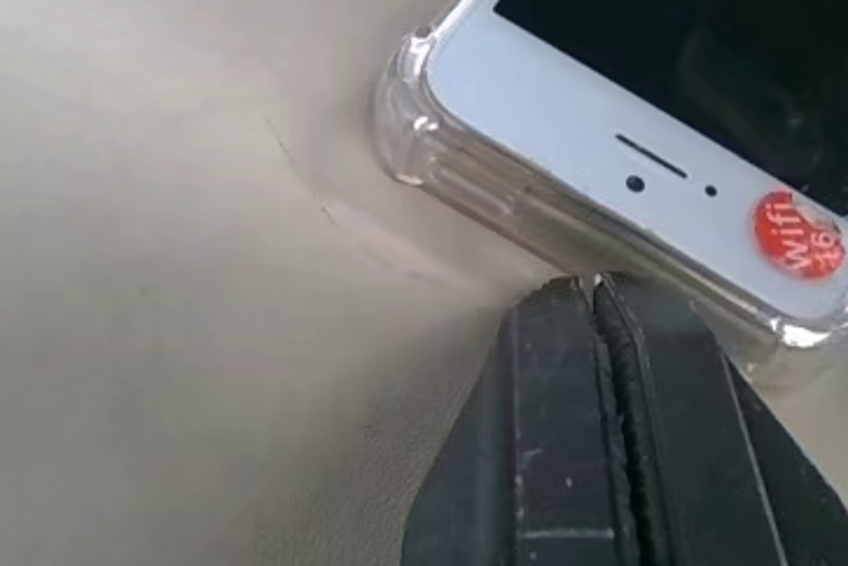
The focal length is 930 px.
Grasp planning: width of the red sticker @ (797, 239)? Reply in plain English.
I'd estimate 0.011 m.

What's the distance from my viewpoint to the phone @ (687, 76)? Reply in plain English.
0.111 m.

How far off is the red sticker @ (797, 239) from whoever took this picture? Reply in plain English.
0.103 m or so.

